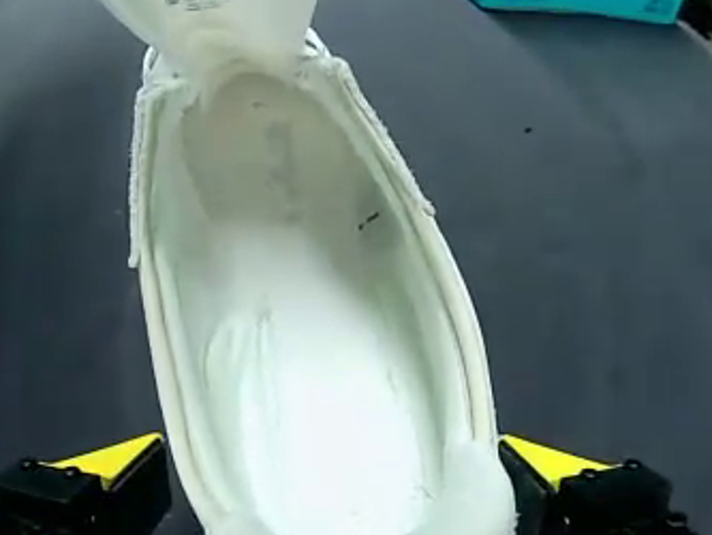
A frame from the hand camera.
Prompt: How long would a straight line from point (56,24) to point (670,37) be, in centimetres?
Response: 70.1 centimetres

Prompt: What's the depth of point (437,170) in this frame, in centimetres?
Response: 23.8 centimetres

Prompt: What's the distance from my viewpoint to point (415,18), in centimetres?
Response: 33.5 centimetres

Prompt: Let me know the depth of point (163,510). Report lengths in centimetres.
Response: 9.9 centimetres

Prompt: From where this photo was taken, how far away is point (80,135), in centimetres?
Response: 25.6 centimetres

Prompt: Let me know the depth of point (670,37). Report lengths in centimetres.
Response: 38.0 centimetres

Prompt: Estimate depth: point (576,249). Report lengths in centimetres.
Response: 21.3 centimetres

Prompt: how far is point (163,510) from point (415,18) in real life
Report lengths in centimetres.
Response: 37.6 centimetres

